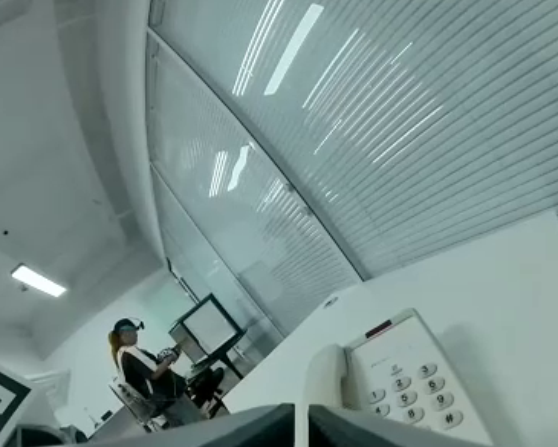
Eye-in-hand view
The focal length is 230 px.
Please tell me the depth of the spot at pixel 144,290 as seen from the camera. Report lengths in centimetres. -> 434.1 centimetres
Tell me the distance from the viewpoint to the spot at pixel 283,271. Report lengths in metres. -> 1.192 metres
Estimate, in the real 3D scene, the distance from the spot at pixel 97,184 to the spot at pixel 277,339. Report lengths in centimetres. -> 331.9 centimetres
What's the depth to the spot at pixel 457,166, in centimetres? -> 43.4 centimetres
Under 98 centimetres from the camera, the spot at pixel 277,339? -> no
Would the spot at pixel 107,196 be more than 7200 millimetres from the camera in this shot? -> no
